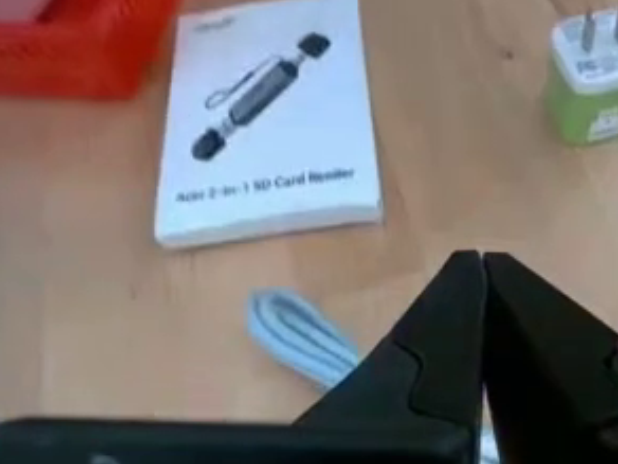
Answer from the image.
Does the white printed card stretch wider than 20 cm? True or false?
false

